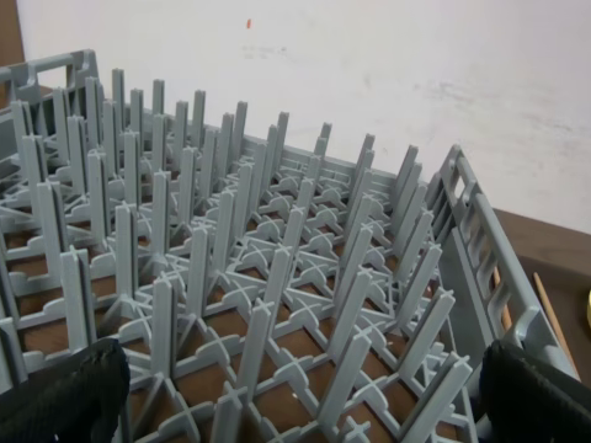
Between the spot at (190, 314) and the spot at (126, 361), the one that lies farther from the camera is the spot at (190, 314).
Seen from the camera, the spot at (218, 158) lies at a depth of 18.4 in.
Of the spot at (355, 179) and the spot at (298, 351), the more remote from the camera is the spot at (355, 179).
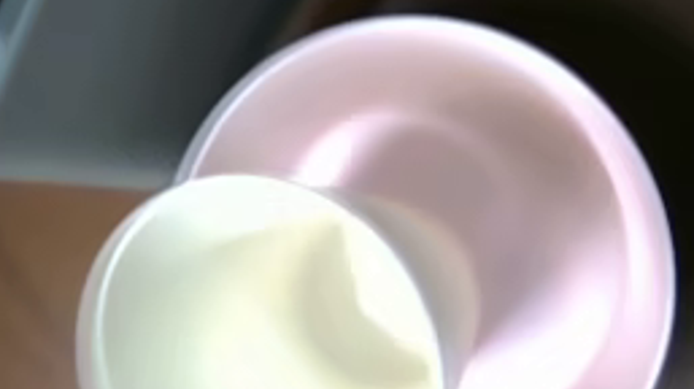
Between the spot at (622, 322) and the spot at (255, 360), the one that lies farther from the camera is the spot at (255, 360).
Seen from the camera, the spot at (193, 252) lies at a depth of 7.9 in.
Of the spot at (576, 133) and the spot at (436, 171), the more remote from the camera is the spot at (436, 171).
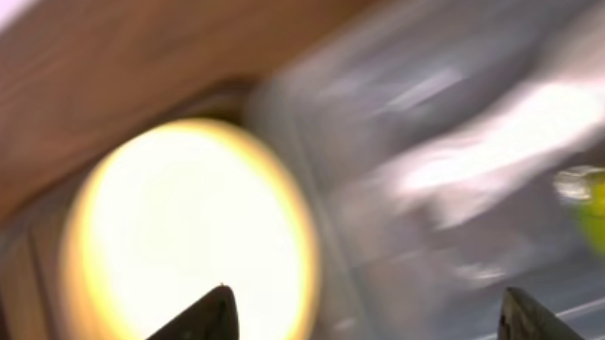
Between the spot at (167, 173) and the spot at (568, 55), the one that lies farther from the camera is the spot at (167, 173).
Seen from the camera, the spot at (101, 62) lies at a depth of 15.0 in.
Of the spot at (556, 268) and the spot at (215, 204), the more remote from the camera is the spot at (215, 204).
